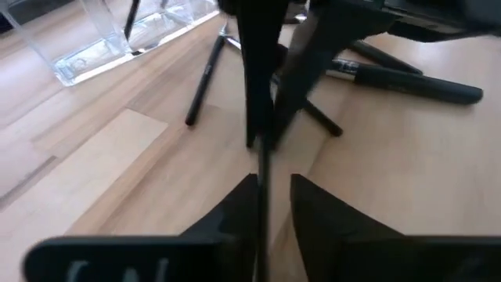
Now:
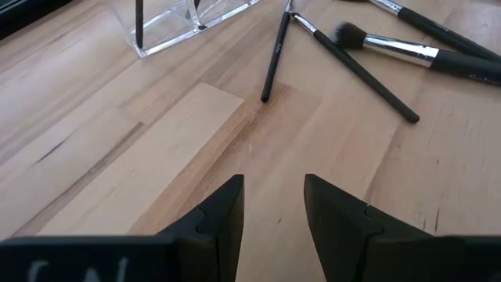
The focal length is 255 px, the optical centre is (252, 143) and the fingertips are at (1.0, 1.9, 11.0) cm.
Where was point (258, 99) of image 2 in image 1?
[183, 123]
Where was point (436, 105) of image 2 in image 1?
[359, 117]
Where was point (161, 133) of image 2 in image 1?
[74, 166]
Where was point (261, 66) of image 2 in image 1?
[191, 88]
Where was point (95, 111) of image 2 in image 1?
[2, 147]
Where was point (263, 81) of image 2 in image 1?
[190, 104]
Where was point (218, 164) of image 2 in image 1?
[131, 195]
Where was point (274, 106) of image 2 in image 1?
[199, 129]
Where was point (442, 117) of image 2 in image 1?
[365, 128]
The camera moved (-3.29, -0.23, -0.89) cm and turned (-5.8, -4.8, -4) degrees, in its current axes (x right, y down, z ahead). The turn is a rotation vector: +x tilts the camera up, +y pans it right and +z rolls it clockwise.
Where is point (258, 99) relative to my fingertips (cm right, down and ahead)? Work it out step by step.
In image 1: (183, 123)
Lens distortion: small
Corrected for the turn = (183, 123) rotated by (5.8, 4.8, 4) degrees = (207, 93)
Parallax in x = 207 - 258 = -51 px
Pixels from centre = 207 - 252 = -45 px
Depth = (focal length · move right - pixels from centre · move ahead) / parallax = (255 · (-3.29) - (-45) · (-0.89)) / (-51) = (-838.95 - 40.05) / (-51) = -879 / (-51) = 17.2 cm
Right of the camera = (x - centre x) · depth / focal length = (258 - 252) · 17.2 / 255 = 0.4 cm
Down from the camera = (y - centre y) · depth / focal length = (99 - 143) · 17.2 / 255 = -3.0 cm
Offset = (right, down, depth) - fingertips = (0.4, -3.0, 17.2) - (1.0, 1.9, 11.0) = (-0.6, -4.9, 6.2) cm
If I closed now, would that point be between the fingertips? no
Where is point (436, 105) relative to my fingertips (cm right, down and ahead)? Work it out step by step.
In image 1: (359, 117)
Lens distortion: small
Corrected for the turn = (359, 117) rotated by (5.8, 4.8, 4) degrees = (389, 98)
Parallax in x = 389 - 436 = -47 px
Pixels from centre = 389 - 252 = 137 px
Depth = (focal length · move right - pixels from centre · move ahead) / parallax = (255 · (-3.29) - 137 · (-0.89)) / (-47) = (-838.95 - (-121.93)) / (-47) = -717.02 / (-47) = 15.3 cm
Right of the camera ≈ 11.2 cm
Down from the camera ≈ -2.3 cm
Offset = (right, down, depth) - fingertips = (11.2, -2.3, 15.3) - (1.0, 1.9, 11.0) = (10.2, -4.2, 4.3) cm
If I closed now, would that point be between the fingertips? no
